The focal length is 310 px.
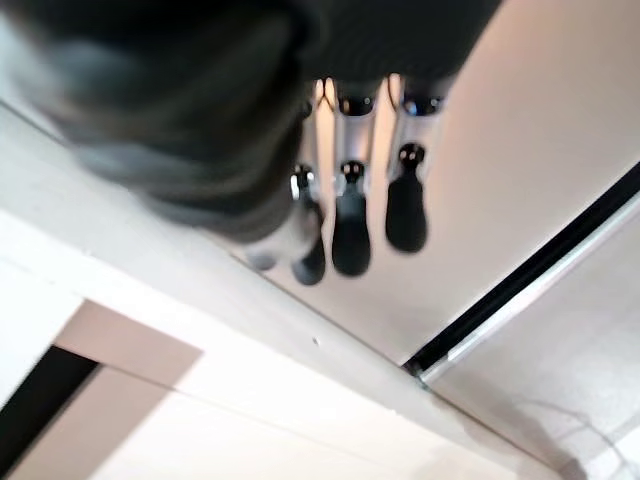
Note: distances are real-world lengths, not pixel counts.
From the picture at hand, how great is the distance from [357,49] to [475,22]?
0.027 metres

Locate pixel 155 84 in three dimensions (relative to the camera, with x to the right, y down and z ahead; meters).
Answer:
(-0.023, -0.026, 0.049)

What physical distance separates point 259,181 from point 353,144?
7.3cm

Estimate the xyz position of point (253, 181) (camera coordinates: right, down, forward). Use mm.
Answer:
(-12, -18, 75)

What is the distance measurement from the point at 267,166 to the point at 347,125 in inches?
2.62

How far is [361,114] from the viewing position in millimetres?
122

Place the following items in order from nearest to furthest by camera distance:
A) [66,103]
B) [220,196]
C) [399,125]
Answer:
1. [66,103]
2. [220,196]
3. [399,125]

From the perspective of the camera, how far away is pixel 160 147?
5.8cm

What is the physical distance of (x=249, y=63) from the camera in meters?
0.052

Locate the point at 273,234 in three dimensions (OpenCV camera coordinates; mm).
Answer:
(-11, -7, 109)

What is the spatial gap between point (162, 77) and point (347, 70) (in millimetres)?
39

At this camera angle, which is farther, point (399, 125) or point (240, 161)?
point (399, 125)

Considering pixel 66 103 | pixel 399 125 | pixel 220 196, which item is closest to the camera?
pixel 66 103

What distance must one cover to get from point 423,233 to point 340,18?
90 millimetres

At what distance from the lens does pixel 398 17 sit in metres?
0.065

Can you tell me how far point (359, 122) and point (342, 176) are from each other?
0.086 feet

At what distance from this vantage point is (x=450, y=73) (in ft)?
0.253

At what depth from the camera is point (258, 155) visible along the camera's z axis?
0.069 metres

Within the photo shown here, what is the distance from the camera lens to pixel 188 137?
0.057m

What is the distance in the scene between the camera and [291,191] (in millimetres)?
92

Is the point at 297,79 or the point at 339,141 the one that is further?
the point at 339,141

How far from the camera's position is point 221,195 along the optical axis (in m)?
0.075

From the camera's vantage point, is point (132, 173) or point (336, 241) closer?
point (132, 173)
